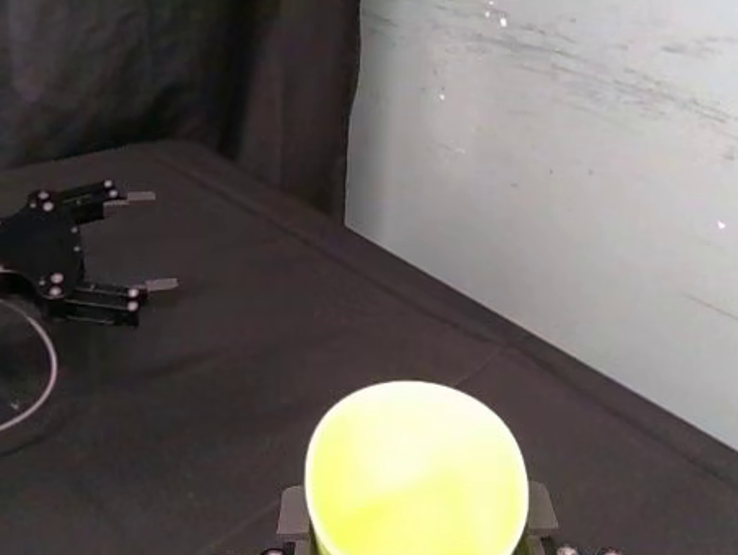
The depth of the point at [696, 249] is 68.3 centimetres.
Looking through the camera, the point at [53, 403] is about 44.2 centimetres away.
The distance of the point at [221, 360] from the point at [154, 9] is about 49.0 centimetres.
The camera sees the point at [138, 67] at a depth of 79.6 centimetres.
